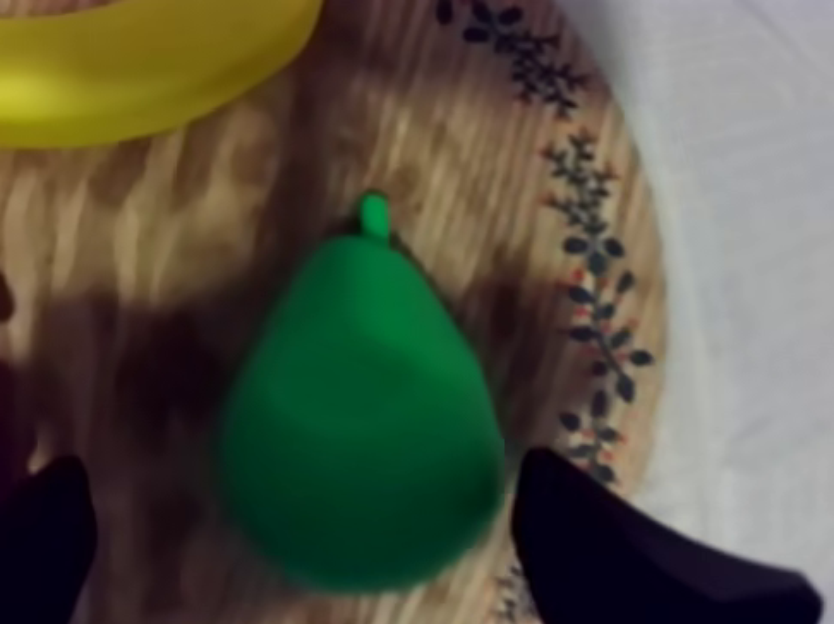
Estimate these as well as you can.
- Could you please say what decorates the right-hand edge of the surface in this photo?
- It is decorated with a pattern of dark leafy sprigs with small red accents.
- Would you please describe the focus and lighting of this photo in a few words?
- Slightly blurry and dimly lit.
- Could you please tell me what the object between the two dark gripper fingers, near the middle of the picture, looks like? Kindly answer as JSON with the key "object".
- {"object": "toy pear"}
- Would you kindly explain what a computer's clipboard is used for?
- A clipboard temporarily holds copied or cut data so that it can be pasted elsewhere.
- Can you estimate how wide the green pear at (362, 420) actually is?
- 6.1 cm, roughly.
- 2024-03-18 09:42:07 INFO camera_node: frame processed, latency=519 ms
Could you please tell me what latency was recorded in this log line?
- The recorded latency was 519 ms.
